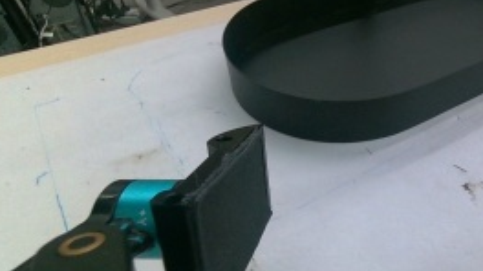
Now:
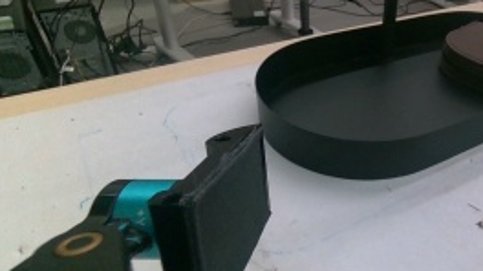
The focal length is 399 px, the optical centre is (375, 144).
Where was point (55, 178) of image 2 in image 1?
[9, 152]
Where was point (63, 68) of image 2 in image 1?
[41, 34]
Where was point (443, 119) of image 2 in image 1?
[429, 75]
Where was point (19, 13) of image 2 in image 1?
out of view
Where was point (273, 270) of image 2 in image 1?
hidden
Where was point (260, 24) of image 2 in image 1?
out of view
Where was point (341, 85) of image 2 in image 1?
[320, 41]
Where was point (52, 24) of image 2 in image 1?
out of view
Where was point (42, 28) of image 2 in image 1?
out of view
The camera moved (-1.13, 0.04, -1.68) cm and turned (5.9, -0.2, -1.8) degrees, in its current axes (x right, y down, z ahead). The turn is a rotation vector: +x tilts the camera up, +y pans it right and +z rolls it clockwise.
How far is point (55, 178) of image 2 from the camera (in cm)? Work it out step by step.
Same point in image 1: (9, 152)
Lens distortion: small
With the camera's turn undone = (9, 152) rotated by (-5.9, 0.2, 1.8) degrees = (9, 182)
Parallax in x = 9 − 55 = -46 px
Pixels from centre = 9 − 375 = -366 px
Depth = (focal length × move right − pixels from centre × move ahead) / parallax = (399 × (-1.13) − (-366) × (-1.68)) / (-46) = (-450.87 − 614.88) / (-46) = -1065.75 / (-46) = 23.2 cm
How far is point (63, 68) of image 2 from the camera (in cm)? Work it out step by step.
Same point in image 1: (41, 34)
Lens distortion: small
With the camera's turn undone = (41, 34) rotated by (-5.9, 0.2, 1.8) degrees = (54, 67)
Parallax in x = 54 − 63 = -9 px, too small to triangulate
Estimated depth ≈ 119.8 cm
